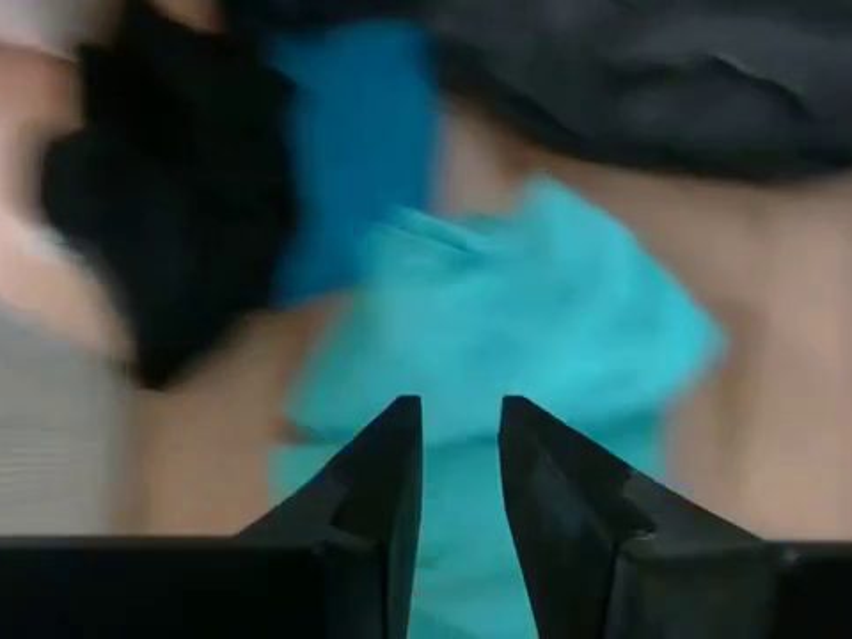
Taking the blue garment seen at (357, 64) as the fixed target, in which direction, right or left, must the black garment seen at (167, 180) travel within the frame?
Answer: right
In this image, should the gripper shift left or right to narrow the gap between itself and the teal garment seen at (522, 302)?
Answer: right
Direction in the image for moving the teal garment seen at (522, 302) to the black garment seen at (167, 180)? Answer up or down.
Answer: up
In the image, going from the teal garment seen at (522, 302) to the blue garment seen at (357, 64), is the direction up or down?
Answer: up
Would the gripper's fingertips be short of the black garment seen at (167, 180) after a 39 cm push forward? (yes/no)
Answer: no
